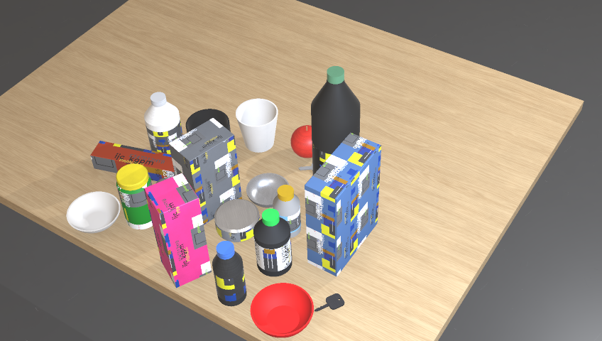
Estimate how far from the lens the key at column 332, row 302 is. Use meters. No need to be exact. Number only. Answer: 1.5
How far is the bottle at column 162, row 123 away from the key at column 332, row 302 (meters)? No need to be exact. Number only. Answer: 0.5
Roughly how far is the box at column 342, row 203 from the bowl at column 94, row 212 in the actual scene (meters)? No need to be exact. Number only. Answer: 0.5
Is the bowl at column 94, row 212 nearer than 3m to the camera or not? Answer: Yes
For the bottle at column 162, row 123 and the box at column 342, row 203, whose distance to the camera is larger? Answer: bottle
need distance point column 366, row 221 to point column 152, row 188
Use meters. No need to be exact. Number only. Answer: 0.4
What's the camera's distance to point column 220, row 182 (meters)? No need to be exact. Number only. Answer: 1.6
